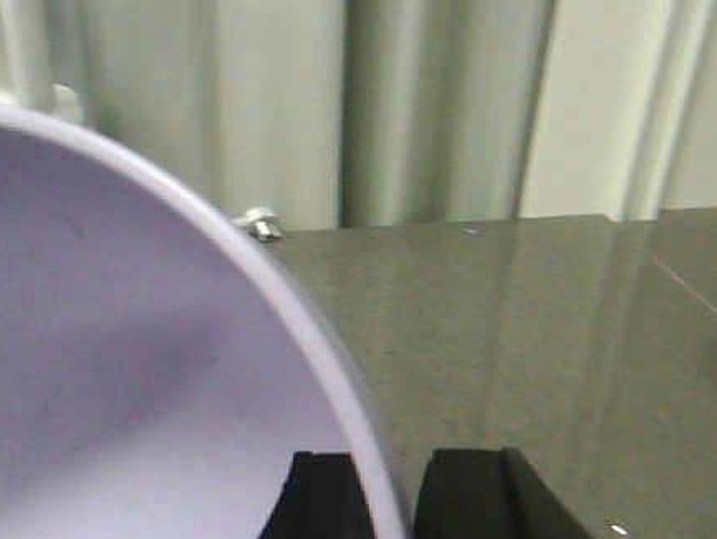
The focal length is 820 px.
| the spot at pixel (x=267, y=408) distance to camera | 14 cm |
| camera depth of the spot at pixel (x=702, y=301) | 85 cm |
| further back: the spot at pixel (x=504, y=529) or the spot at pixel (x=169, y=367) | The spot at pixel (x=169, y=367) |
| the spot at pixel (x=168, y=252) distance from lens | 13 cm |
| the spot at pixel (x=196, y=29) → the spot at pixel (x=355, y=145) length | 21 cm |
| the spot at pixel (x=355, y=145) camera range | 94 cm |
